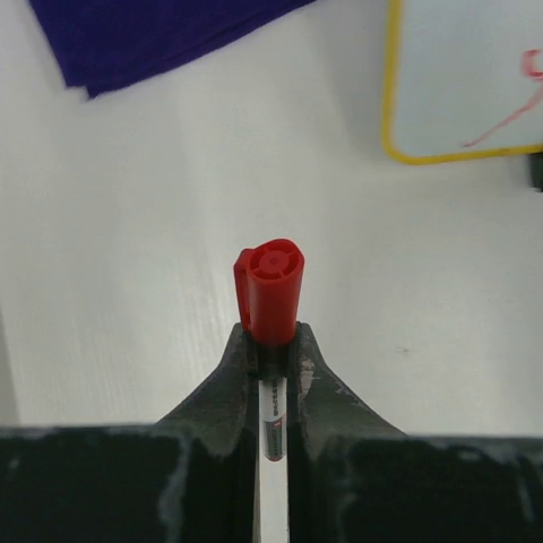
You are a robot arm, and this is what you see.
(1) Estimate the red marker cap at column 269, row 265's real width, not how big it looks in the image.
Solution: 15 millimeters
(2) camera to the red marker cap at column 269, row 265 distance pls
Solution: 103 millimeters
